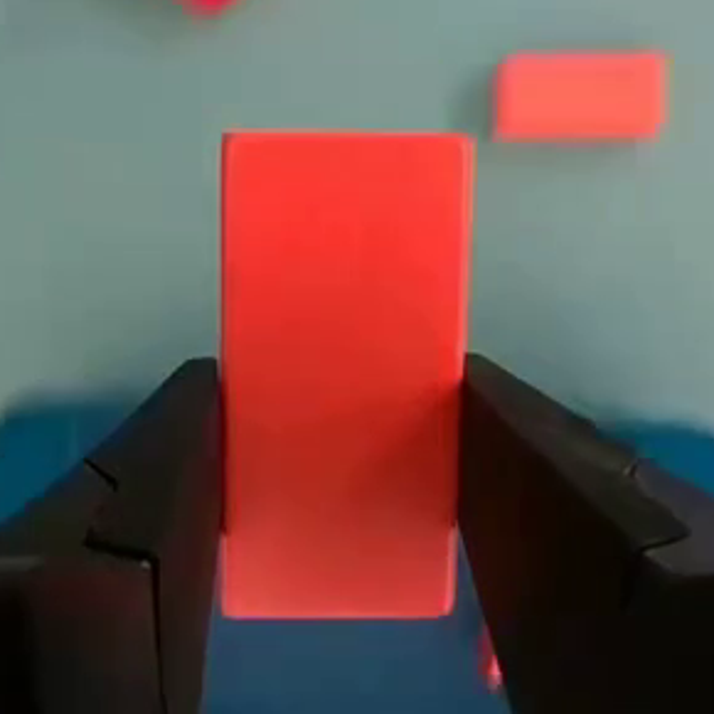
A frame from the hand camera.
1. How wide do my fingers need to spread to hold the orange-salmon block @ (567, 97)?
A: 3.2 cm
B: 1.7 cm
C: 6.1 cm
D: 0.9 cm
A
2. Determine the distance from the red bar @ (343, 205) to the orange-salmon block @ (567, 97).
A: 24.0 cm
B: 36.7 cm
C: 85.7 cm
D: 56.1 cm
A
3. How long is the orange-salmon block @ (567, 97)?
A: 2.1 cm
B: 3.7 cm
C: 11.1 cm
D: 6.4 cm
D
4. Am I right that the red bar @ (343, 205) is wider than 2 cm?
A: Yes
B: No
A
